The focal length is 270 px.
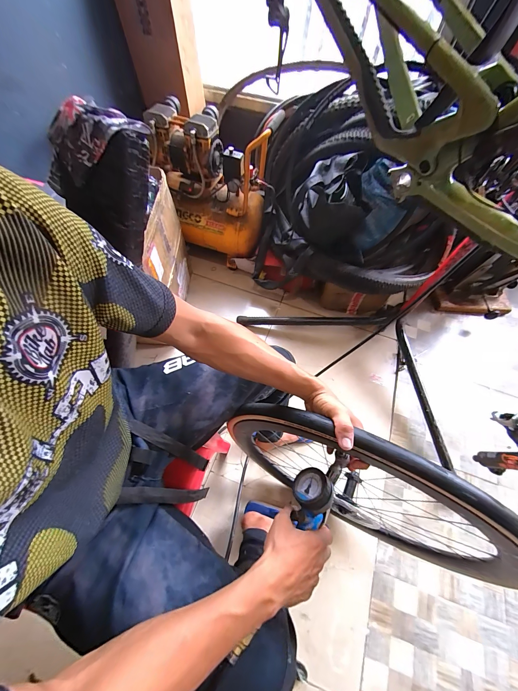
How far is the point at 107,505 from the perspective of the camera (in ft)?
1.207

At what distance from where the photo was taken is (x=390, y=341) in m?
1.258

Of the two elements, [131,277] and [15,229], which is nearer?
[15,229]

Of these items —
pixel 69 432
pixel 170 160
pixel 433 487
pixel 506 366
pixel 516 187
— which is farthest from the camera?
pixel 506 366

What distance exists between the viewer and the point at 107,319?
0.970ft

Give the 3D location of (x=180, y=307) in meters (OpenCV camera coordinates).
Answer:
(-0.109, -0.053, 0.372)

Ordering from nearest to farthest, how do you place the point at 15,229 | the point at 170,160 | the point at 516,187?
the point at 15,229, the point at 516,187, the point at 170,160

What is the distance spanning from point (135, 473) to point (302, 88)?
1.471 metres

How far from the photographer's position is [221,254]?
4.495 feet

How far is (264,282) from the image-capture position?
4.135 ft

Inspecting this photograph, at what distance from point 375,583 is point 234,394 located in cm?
79.1

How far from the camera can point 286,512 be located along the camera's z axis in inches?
16.89

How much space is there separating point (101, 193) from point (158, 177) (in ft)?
1.395

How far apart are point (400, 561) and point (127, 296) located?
1.101 metres

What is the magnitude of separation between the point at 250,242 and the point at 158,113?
22.00 inches

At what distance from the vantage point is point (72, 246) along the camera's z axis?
0.240 metres

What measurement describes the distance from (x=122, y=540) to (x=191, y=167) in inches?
47.73

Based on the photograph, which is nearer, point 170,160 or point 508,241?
point 508,241

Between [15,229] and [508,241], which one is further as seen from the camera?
[508,241]

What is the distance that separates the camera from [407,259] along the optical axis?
113.5 centimetres

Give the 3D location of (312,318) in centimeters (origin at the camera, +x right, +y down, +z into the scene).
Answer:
(23.8, -11.8, 118.4)

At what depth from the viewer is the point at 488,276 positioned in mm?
1279

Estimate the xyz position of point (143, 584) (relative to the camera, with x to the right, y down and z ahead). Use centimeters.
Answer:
(-16.8, 34.7, 39.0)
